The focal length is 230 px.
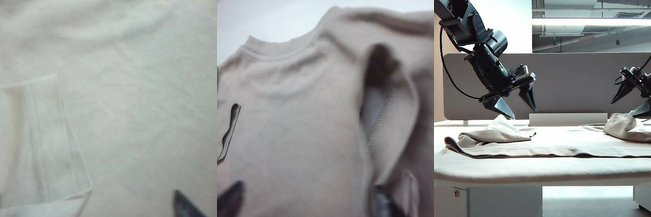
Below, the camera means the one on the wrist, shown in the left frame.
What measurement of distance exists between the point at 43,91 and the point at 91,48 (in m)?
0.06

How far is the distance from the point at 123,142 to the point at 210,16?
0.17 m

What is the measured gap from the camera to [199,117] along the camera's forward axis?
20.8cm

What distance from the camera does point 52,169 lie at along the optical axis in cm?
16.5

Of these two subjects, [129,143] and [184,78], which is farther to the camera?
[184,78]

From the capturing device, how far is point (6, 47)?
0.17 m

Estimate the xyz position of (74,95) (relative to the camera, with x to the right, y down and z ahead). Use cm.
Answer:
(-2.6, -1.0, 18.2)

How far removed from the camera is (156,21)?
8.69 inches

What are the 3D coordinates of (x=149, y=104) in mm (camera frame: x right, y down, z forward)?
(34, -3, 194)

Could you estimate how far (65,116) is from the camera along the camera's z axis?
176 millimetres

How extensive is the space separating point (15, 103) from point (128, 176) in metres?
0.10

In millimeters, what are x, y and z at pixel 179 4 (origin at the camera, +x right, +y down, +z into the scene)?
(71, -103, 233)

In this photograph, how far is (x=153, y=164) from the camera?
18.4 cm

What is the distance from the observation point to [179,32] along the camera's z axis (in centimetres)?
22.5

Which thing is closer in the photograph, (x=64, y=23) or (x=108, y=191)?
(x=108, y=191)

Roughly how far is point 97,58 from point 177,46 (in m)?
0.08

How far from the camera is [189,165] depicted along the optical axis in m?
0.20

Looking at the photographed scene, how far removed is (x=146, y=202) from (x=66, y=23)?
15.6 cm

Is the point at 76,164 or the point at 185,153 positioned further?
the point at 185,153

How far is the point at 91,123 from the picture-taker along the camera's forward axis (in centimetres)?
18.0

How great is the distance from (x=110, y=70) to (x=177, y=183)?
0.350 ft
